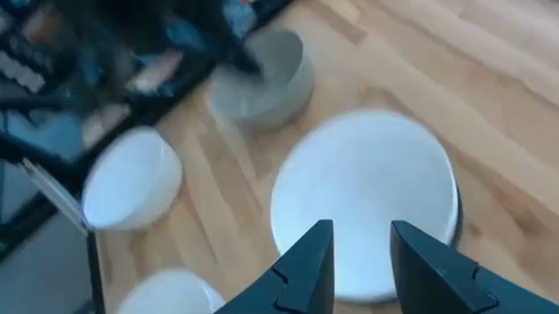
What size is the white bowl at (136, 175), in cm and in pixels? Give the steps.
Real size ≈ 15.6 cm
Edge pixels: (90, 226), (169, 147)
Size in the image = √((169 - 90)² + (226 - 147)²) = 112 px
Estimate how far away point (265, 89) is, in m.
0.585
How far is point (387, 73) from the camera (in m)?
0.494
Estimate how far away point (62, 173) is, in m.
0.648
